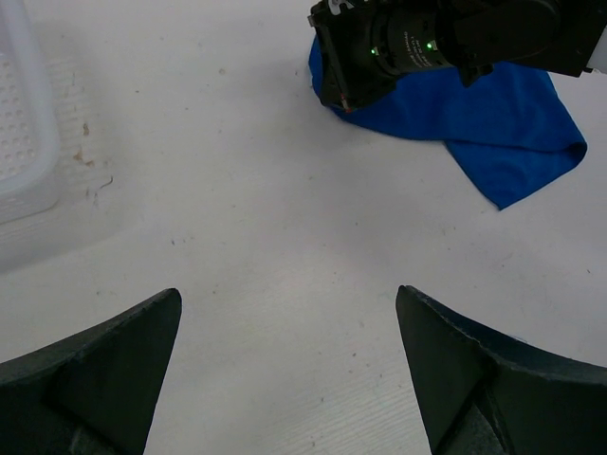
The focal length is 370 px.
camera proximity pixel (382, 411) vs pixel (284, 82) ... pixel (382, 411)
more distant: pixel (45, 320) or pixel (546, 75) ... pixel (546, 75)
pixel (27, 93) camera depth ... 27.7 centimeters
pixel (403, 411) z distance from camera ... 34.1 centimeters
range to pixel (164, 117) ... 40.1 centimeters
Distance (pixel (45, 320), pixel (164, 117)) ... 23.0 centimeters
